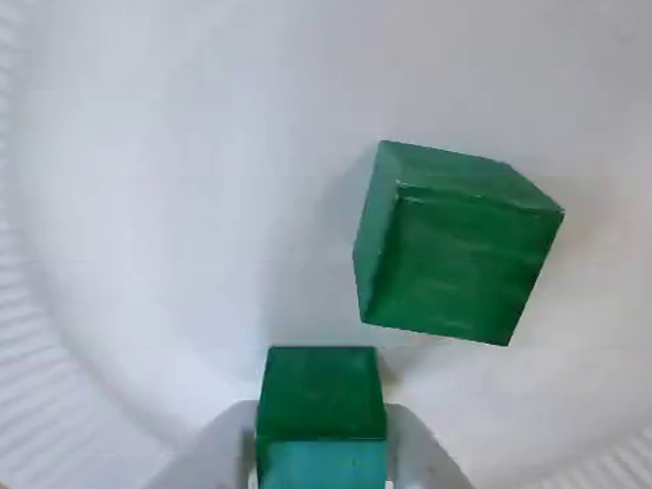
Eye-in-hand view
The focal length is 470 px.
From where the picture was taken, the green block located at (321, 415) is about 8.0 centimeters away.
The real-world distance between the green block located at (321, 415) and the point at (555, 415) is approximately 5.4 centimeters.
Checking the point at (555, 415) against the point at (113, 267), the one with less depth is the point at (113, 267).
The 3D distance between the point at (123, 74) and the point at (623, 174) comes to 8.3 centimeters.
Measured from the camera, the point at (623, 174) is 8.6 centimeters away.
